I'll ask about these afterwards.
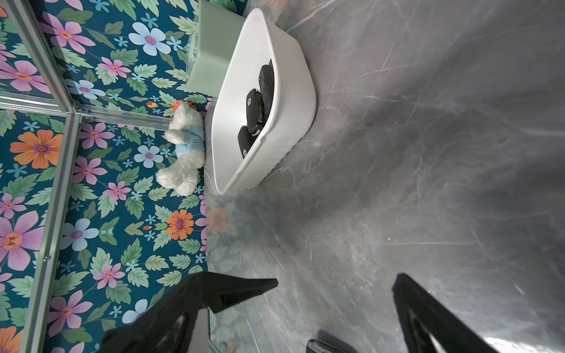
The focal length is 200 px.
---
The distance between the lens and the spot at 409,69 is 15.1 cm.
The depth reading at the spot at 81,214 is 62.1 cm.
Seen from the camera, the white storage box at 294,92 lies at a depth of 20.0 cm.
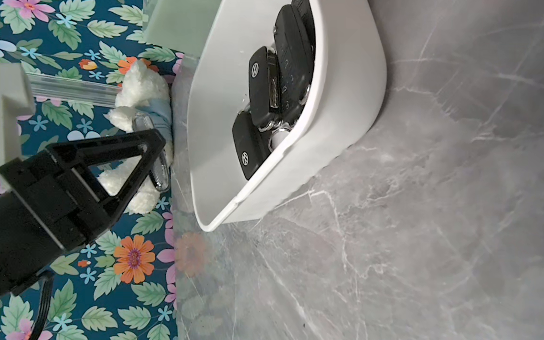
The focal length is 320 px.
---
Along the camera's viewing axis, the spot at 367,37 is 18.4 cm out.
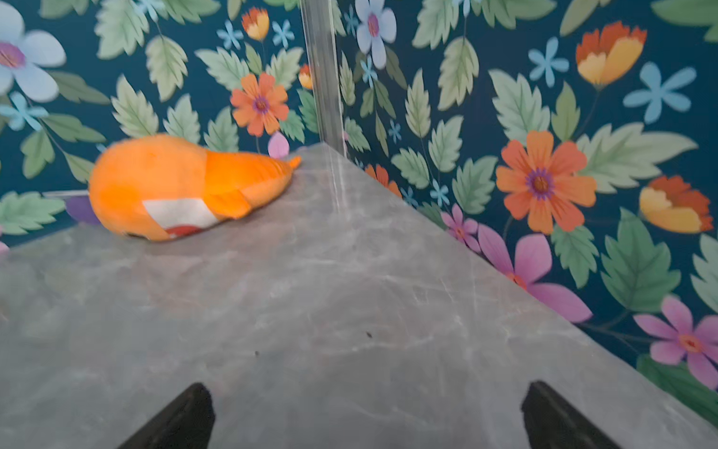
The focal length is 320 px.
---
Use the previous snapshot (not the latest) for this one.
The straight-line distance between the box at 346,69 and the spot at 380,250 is 10.6 cm.
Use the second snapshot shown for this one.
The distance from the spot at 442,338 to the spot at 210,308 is 39.2 cm.
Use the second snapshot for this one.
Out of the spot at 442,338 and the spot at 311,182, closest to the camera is the spot at 442,338.
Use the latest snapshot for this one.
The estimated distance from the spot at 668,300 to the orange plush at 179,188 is 40.1 cm.
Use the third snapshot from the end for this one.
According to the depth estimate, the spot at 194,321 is 9.8 cm from the camera.
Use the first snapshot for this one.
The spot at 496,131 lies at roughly 11.1 cm from the camera.
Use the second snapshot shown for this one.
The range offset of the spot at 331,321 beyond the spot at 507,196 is 9.9 cm.
